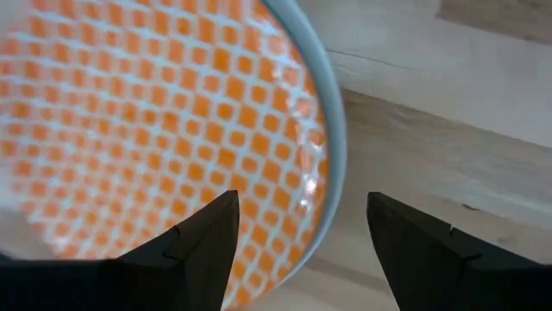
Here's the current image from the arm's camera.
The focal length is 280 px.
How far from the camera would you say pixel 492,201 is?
15.5 cm

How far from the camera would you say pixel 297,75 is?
13.2 cm

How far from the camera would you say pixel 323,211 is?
14.5 cm

